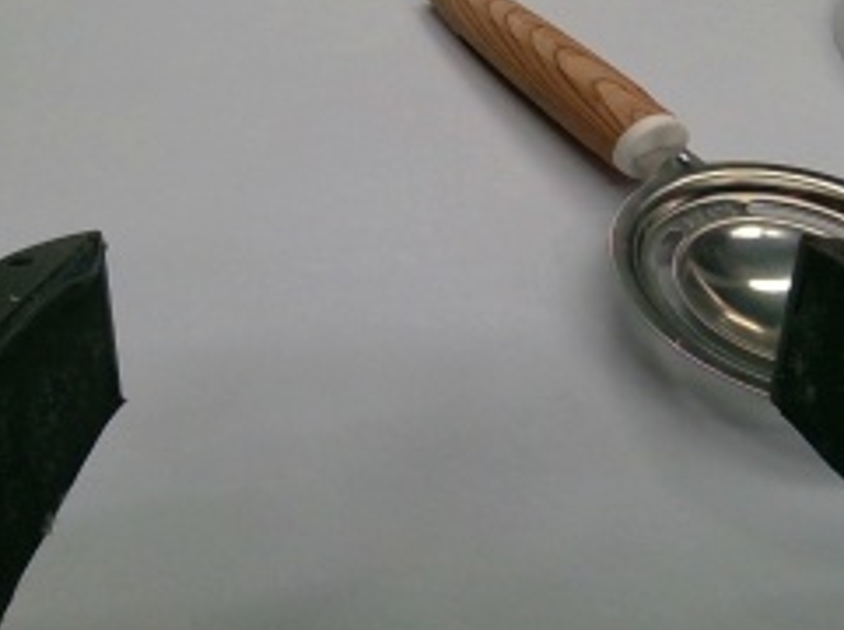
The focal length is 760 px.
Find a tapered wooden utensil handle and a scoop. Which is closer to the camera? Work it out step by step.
Tapered wooden utensil handle: pixel (583, 89), depth ≈ 19.9 cm
Scoop: pixel (716, 222), depth ≈ 16.6 cm
Comparison: 16.6 < 19.9
Answer: scoop
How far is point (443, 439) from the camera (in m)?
0.14
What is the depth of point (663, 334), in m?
0.14
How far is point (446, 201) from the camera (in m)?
0.20
